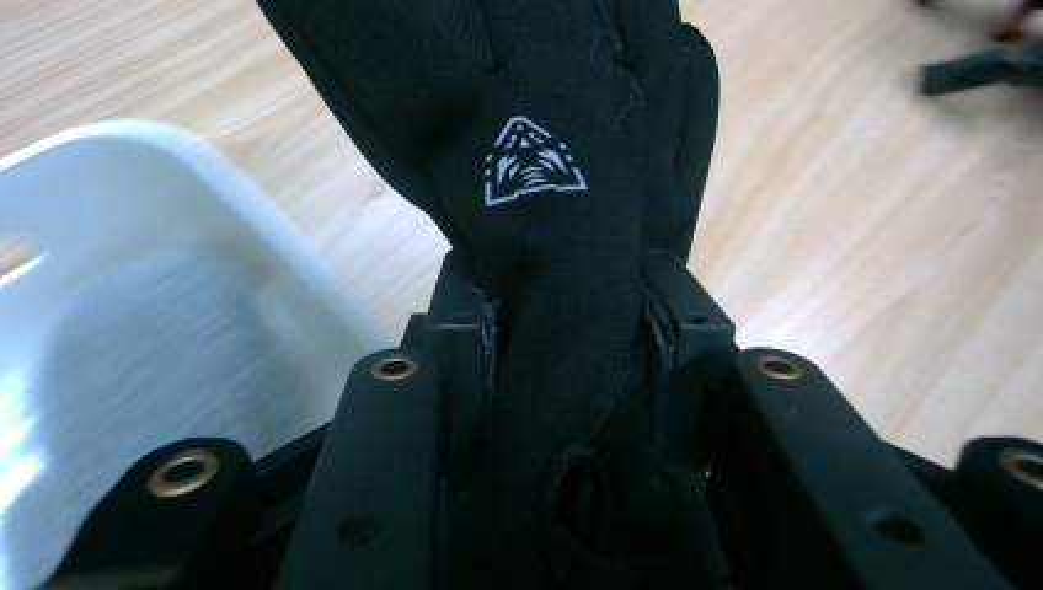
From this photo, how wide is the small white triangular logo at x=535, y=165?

0.6 in

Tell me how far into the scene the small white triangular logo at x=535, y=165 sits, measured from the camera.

3.7 in

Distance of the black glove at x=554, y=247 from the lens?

3.6 in

